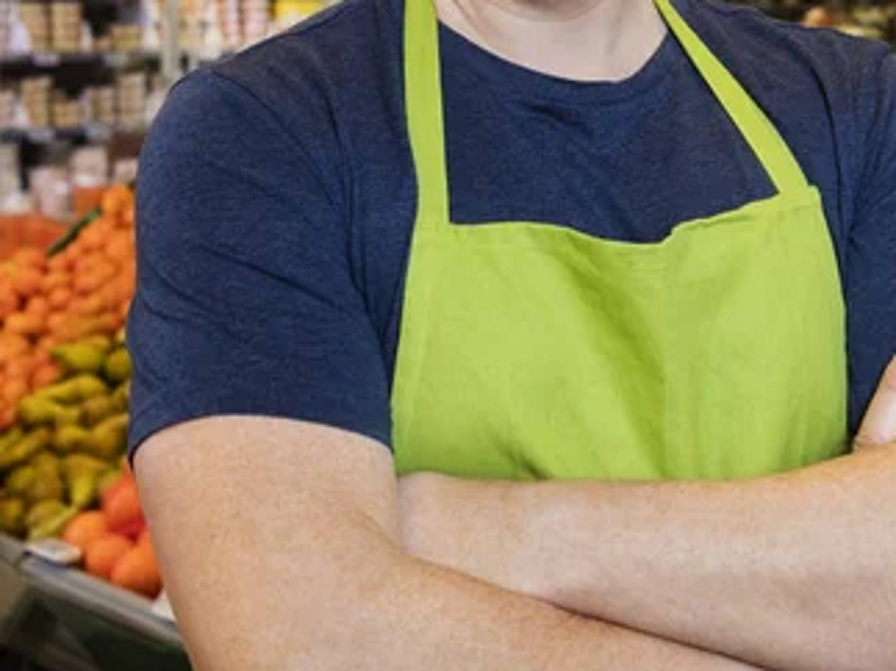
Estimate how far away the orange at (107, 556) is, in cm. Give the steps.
Edges: (118, 533), (91, 575)
True size ≈ 8.3 cm
Size in pixels = √((118 - 91)² + (575 - 533)²) = 50 px
Focal length ≈ 2150 px
Depth = focal length · true size / size in pixels = 2150 · 8.3 / 50 = 356.9 cm
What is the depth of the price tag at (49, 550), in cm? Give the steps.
Edges: (27, 542), (80, 561)
True size ≈ 9.7 cm
Size in pixels = √((80 - 27)² + (561 - 542)²) = 56 px
Depth = focal length · true size / size in pixels = 2150 · 9.7 / 56 = 372.4 cm
